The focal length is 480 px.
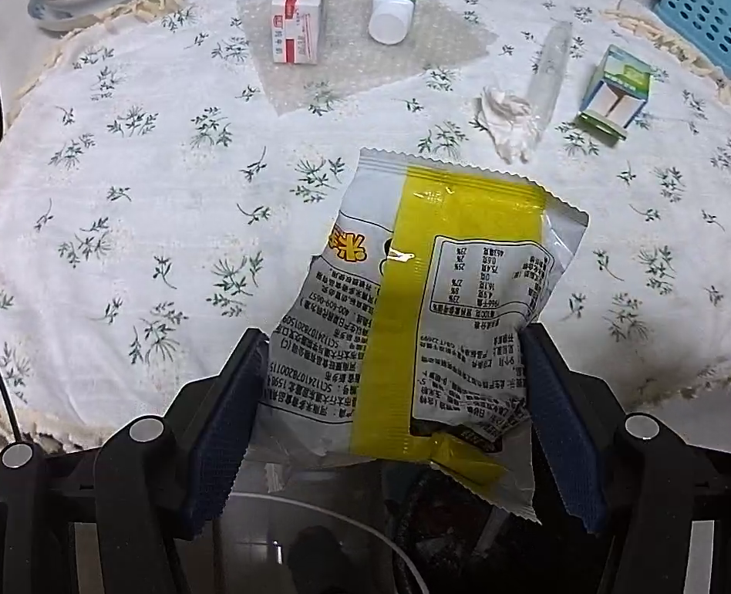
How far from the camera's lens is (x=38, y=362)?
259 millimetres

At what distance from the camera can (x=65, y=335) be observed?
0.268 meters

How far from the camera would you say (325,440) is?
10.6cm

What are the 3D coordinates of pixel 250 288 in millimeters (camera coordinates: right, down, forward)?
(-72, -4, 294)

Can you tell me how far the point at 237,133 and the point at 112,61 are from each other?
18.1 centimetres

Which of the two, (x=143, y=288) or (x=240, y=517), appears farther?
(x=240, y=517)

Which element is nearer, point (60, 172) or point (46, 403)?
point (46, 403)

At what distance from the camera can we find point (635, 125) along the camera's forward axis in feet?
1.269

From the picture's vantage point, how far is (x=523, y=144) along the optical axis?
34.7 cm

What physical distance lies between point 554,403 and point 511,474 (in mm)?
26

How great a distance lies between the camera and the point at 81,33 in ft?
1.207

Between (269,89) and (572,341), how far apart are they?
309 millimetres

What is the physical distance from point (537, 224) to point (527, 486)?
73 millimetres

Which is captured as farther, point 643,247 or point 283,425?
point 643,247

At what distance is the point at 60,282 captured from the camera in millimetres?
283

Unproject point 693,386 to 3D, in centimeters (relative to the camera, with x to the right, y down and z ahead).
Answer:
(24.1, 7.7, 29.0)

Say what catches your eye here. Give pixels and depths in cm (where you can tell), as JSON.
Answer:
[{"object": "open green box", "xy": [618, 96], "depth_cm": 34.9}, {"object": "milk carton", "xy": [301, 20], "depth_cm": 33.9}, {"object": "crumpled tissue", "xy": [510, 114], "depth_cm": 34.4}, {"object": "cloth", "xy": [127, 211], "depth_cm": 31.2}, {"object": "clear tube", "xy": [549, 70]}, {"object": "white bottle", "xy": [394, 9], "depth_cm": 37.4}]

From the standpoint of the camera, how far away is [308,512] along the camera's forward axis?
3.237 feet
